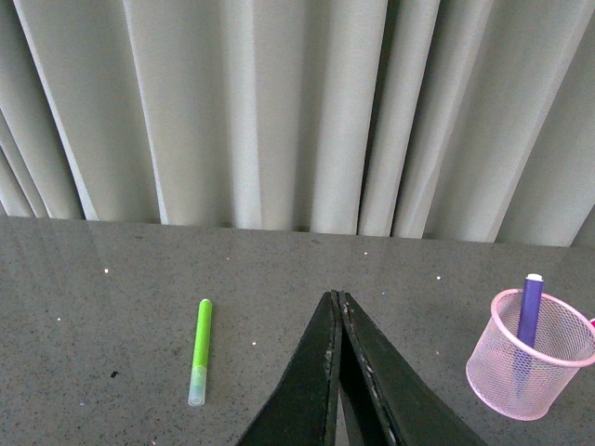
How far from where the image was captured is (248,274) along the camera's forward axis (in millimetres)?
525

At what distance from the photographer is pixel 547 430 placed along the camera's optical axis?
353 millimetres

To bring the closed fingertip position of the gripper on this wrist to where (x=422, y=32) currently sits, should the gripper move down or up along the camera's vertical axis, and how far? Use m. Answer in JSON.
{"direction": "up", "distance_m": 0.254}

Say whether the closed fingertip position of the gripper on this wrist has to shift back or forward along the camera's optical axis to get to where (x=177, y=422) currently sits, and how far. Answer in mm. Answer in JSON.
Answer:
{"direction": "forward", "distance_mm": 238}

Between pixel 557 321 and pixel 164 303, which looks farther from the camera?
pixel 164 303

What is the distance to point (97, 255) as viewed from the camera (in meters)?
0.544

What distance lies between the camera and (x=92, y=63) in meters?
0.494

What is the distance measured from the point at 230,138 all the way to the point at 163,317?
0.277 meters

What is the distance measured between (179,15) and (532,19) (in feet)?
1.440

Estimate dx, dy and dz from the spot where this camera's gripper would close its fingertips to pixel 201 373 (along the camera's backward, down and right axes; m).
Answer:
(-0.271, 0.125, -0.106)

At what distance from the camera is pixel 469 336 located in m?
0.450

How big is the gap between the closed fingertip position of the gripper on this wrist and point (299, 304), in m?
0.387

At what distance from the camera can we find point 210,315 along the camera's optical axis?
44.4cm

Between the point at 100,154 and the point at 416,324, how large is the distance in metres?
0.514

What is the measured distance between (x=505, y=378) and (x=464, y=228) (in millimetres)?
341

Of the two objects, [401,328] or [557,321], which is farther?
[401,328]

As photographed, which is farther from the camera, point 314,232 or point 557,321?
point 314,232

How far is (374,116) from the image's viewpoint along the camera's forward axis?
0.536m

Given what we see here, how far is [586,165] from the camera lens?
55.6 cm

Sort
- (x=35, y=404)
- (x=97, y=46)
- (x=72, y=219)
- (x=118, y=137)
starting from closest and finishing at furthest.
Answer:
(x=35, y=404) < (x=97, y=46) < (x=118, y=137) < (x=72, y=219)

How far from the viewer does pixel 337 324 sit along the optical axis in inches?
3.25

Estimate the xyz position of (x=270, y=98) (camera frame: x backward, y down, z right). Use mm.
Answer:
(-501, -176, -37)

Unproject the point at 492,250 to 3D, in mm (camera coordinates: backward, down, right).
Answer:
(-613, 37, 324)

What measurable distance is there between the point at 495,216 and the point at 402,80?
0.921ft

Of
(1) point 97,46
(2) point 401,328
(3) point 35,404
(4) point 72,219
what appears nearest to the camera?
(3) point 35,404

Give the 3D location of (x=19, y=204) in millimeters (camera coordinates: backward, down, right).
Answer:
(-605, -39, -457)

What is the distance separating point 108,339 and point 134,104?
33.2 cm
